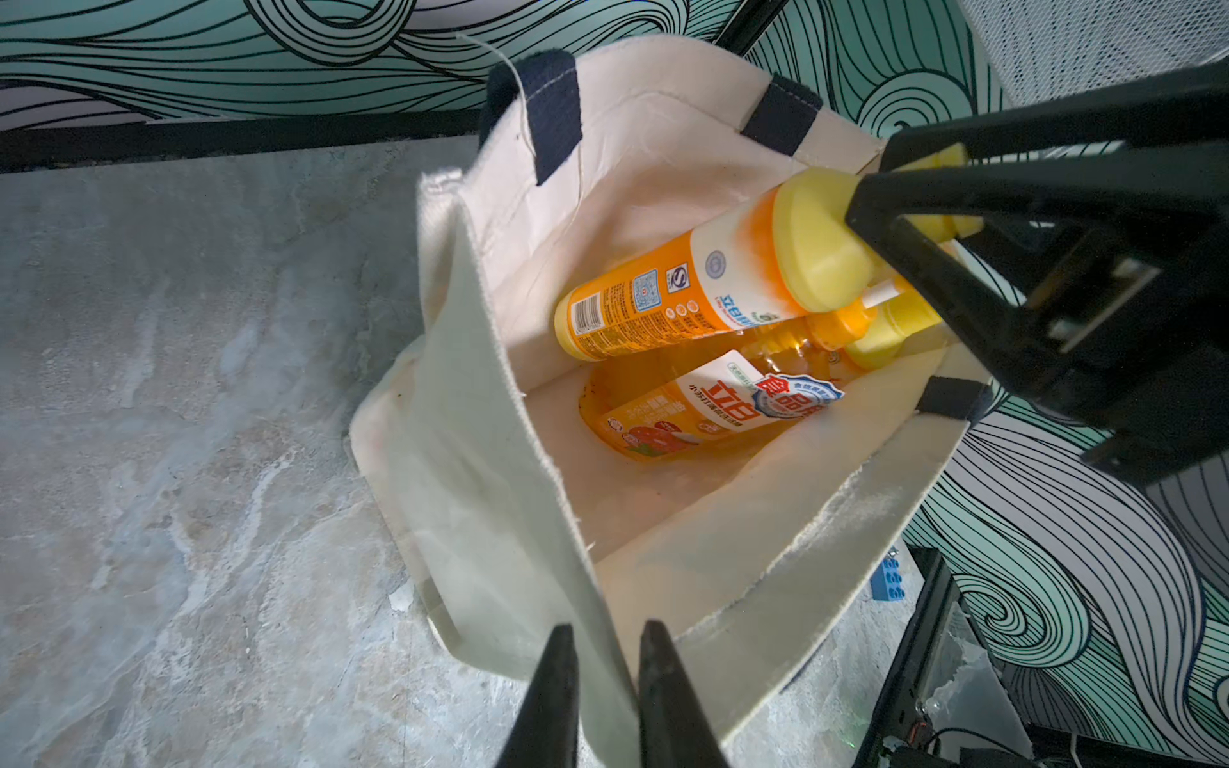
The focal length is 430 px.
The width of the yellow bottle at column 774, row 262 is 51 millimetres.
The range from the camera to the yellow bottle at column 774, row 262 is 178 millimetres.
